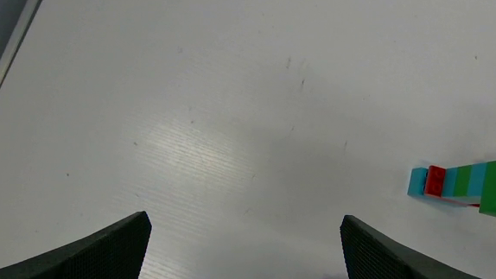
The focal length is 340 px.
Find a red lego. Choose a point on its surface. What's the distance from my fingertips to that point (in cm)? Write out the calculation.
Where the fingertips would meet: at (243, 219), depth ≈ 14.9 cm
Red lego: at (435, 173), depth ≈ 35.8 cm
Ahead = object depth − fingertip depth = 35.8 − 14.9 = 20.9 cm
Right of the fingertips ≈ 19.7 cm
Down from the fingertips ≈ -2.4 cm
Straight-line distance = √(ahead² + right² + down²) = √(20.9² + 19.7² + (-2.4)²) = 28.8 cm
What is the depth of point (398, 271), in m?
0.089
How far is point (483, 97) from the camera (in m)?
0.411
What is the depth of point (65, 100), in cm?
36.2
